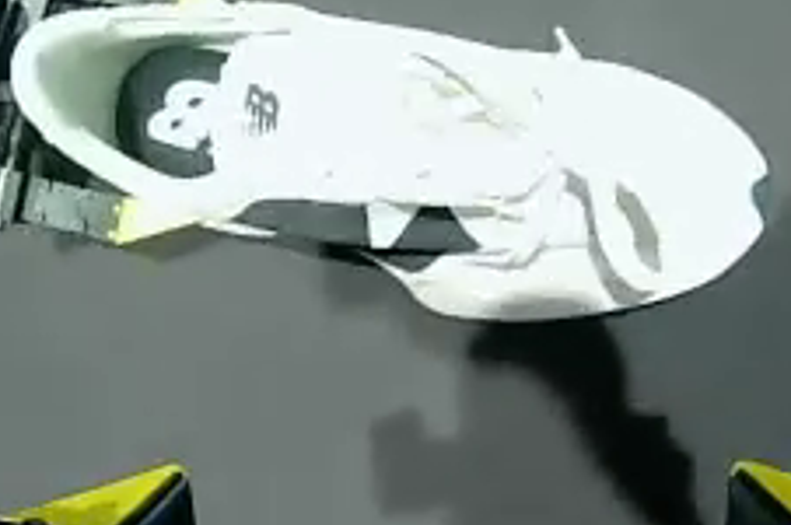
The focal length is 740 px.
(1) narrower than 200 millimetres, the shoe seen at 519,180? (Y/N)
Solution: Y.
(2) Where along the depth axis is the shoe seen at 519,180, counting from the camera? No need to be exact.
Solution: 245 millimetres.
